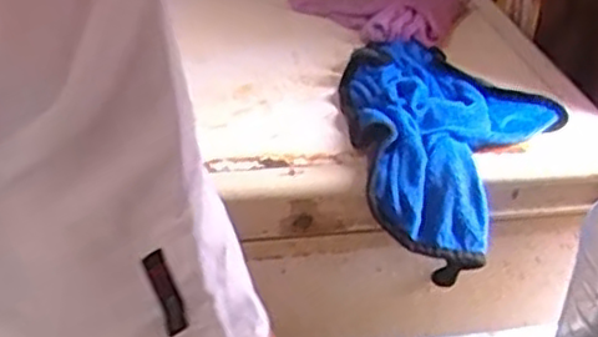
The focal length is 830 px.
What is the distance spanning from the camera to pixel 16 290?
0.290 metres

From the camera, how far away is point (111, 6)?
0.233 meters

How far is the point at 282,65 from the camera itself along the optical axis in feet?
2.602

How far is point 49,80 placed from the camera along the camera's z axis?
0.227 m

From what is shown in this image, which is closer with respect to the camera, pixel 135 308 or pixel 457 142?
pixel 135 308

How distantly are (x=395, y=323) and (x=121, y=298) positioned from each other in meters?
0.449

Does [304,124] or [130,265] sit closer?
[130,265]

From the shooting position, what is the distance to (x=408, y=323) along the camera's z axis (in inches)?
28.39

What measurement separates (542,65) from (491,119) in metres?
0.201

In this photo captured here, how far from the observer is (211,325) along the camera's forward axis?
1.123 ft

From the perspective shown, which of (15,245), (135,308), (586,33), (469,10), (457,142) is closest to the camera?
(15,245)

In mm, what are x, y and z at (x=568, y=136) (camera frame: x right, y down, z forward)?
(259, -31, 780)

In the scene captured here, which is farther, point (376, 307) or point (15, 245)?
point (376, 307)

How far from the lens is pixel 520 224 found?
0.681 meters

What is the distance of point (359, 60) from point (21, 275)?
1.676 ft

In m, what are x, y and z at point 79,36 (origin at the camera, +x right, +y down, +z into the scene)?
(-0.057, -0.034, 0.227)

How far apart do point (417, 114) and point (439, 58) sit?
13.1 centimetres

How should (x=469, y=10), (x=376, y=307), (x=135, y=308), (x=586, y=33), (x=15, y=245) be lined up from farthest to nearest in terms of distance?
(x=469, y=10) > (x=586, y=33) > (x=376, y=307) > (x=135, y=308) > (x=15, y=245)

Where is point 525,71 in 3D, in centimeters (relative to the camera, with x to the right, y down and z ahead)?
(22.9, -9.8, 83.0)

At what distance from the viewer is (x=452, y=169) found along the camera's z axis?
0.623 metres

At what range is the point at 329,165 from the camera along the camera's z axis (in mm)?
642

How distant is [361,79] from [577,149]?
0.219 metres

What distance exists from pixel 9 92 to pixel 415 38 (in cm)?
63.5
